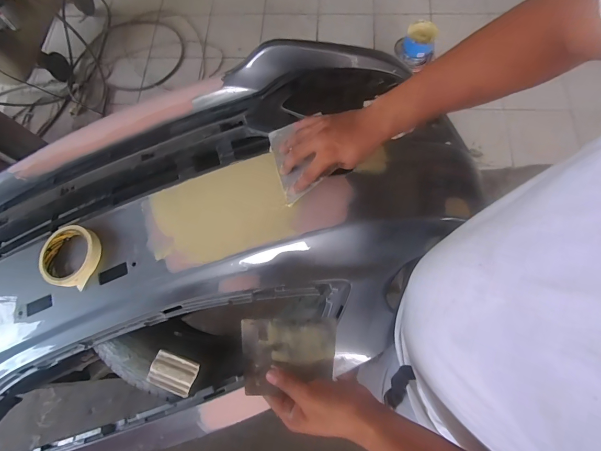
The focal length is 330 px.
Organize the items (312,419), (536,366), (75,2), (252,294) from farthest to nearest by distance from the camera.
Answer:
(75,2)
(252,294)
(312,419)
(536,366)

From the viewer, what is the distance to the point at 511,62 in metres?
0.360

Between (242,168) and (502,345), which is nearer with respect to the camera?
(502,345)

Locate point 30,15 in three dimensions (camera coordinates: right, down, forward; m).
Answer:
(-1.235, -0.961, 1.519)

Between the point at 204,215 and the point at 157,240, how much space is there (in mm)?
82

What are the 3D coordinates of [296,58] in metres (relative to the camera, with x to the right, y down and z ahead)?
(-0.008, -0.321, 0.638)

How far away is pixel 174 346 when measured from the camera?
21.38 inches

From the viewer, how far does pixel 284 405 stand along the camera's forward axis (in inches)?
14.90

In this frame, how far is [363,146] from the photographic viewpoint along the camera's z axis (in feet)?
1.485

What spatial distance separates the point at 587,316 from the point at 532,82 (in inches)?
11.38

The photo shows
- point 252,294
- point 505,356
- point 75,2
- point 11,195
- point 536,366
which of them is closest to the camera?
point 536,366

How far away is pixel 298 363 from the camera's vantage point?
15.93 inches

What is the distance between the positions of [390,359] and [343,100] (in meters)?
0.506

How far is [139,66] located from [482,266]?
2.133 m

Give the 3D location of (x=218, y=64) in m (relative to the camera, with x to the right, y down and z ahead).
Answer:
(-0.469, -0.926, 1.905)

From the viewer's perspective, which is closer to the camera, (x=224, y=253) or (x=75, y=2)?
(x=224, y=253)

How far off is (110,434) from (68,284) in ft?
0.804

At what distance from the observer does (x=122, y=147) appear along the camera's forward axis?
0.652 meters

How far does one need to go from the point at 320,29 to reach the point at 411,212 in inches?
73.67

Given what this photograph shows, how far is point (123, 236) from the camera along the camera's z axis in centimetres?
54.7

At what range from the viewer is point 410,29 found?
4.806 ft

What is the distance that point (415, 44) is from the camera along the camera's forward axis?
57.52 inches

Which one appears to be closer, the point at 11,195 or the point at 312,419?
the point at 312,419
